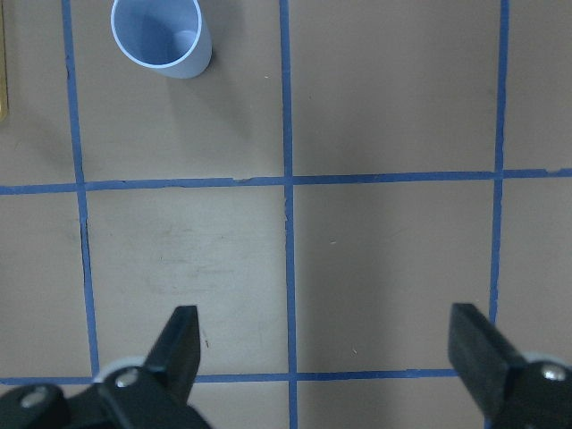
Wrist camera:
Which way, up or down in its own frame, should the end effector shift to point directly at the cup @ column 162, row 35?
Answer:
Up.
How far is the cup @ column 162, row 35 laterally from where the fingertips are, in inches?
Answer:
6.2in left.
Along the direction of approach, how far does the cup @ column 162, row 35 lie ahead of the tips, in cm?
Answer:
32.3cm.
